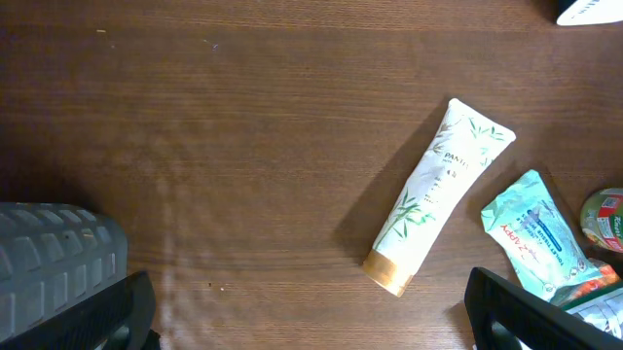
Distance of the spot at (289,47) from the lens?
35.3 cm
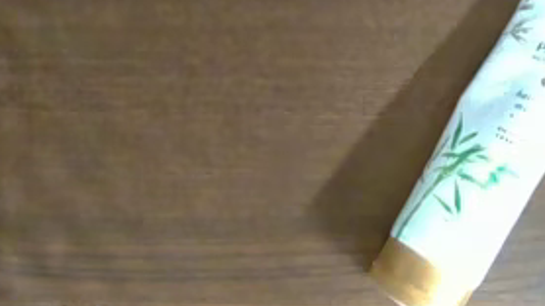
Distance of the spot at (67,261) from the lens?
35.3 cm
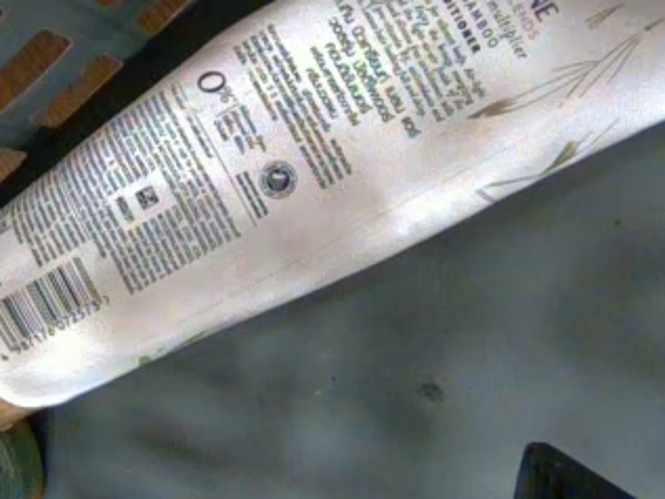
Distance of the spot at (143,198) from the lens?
14.0 cm
